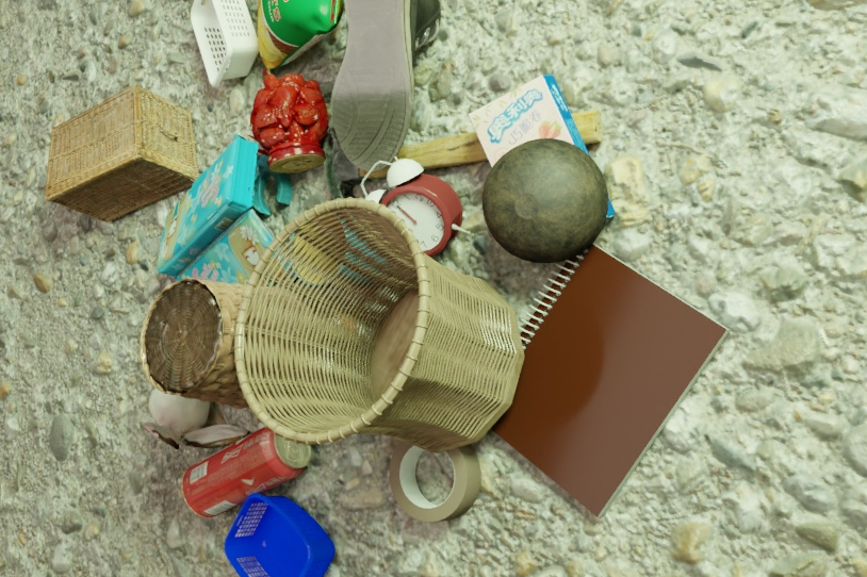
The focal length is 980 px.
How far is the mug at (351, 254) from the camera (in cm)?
108.2
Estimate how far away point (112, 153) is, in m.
1.271
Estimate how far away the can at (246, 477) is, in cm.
113.6
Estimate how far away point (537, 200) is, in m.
0.897
